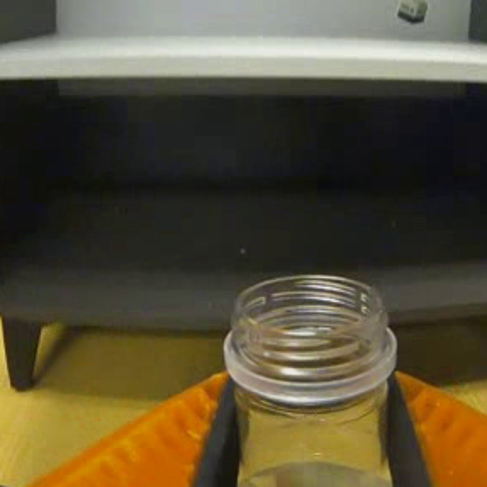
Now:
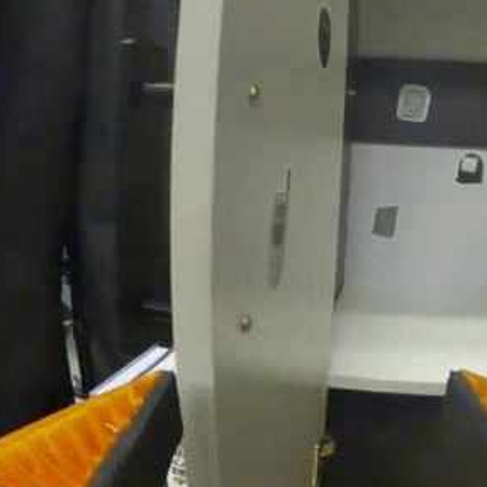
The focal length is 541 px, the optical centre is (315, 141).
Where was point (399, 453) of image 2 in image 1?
[110, 214]
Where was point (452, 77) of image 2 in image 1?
out of view
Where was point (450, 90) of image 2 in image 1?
out of view
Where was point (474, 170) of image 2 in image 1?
out of view
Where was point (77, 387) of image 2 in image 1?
out of view
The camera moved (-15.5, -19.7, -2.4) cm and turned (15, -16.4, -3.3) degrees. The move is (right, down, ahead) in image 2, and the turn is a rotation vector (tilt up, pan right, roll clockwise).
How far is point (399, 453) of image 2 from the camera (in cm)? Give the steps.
Same point in image 1: (110, 214)
Lens distortion: too large to triangulate
Depth ≈ 50.8 cm
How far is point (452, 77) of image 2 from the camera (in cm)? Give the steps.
Same point in image 1: out of view, so can't triangulate
Depth ≈ 65.7 cm
